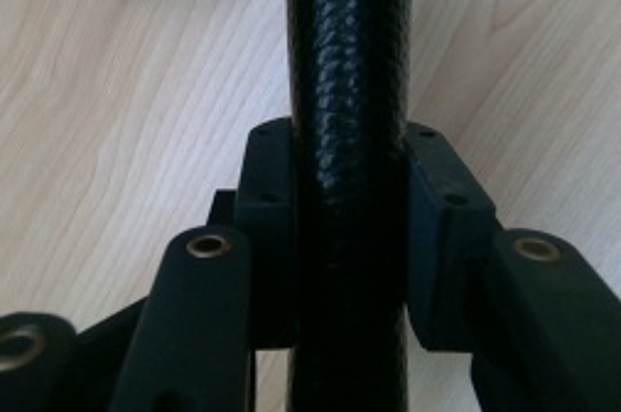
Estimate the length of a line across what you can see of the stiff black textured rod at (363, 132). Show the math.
Physical size ≈ 1.9 cm
Endpoints: (295, 131), (403, 133)
Size in the image = √((403 − 295)² + (133 − 131)²) = 108 px
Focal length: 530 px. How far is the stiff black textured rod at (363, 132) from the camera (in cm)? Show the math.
Depth = focal length × physical size / size in the image = 530 × 1.9 / 108 = 9.3 cm
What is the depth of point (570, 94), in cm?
18.8
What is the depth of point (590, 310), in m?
0.059
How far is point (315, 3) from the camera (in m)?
0.089
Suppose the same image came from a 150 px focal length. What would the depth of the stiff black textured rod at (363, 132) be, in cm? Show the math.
Depth = focal length × physical size / size in the image = 150 × 1.9 / 108 = 2.6 cm
